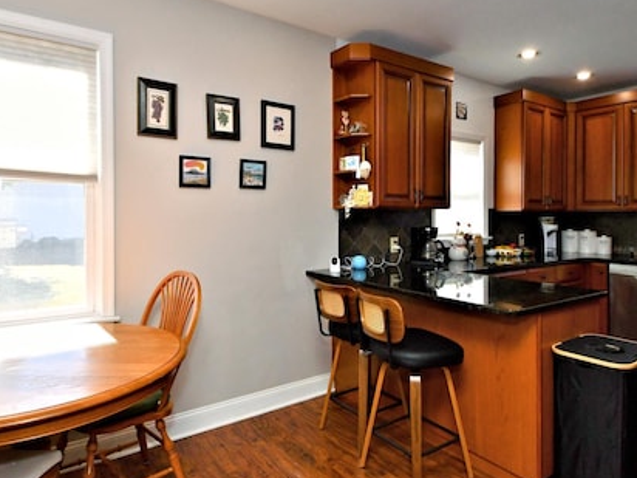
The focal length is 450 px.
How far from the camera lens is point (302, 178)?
3213mm

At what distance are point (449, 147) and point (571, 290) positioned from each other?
5.46 ft

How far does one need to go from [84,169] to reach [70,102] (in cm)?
35

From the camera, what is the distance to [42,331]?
2.20 metres

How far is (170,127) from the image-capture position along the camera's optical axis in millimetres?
2662

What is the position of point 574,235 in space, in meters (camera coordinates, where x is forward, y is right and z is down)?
(4.73, 2.79, -0.03)

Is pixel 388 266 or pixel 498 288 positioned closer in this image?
pixel 498 288

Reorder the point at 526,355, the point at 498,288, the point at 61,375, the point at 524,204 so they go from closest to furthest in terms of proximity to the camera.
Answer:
1. the point at 61,375
2. the point at 526,355
3. the point at 498,288
4. the point at 524,204

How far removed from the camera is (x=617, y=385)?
5.72 feet

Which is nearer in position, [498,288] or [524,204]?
[498,288]

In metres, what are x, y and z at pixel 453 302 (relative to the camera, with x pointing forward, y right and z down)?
(2.09, 0.64, 0.30)

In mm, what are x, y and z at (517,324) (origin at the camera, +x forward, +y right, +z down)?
(2057, 931, 396)

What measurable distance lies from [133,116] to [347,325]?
65.8 inches

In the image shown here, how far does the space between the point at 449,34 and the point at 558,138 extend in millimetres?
2011

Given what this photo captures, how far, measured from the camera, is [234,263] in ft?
9.67

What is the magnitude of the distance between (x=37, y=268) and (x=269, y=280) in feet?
4.35

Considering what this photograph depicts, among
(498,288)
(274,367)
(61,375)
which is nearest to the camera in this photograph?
(61,375)

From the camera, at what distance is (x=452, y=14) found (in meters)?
2.88

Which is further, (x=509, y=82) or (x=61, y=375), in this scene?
(x=509, y=82)

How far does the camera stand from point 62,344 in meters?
2.00

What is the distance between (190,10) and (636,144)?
13.2 ft

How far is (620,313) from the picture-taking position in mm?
3967

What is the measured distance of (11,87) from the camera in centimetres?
227
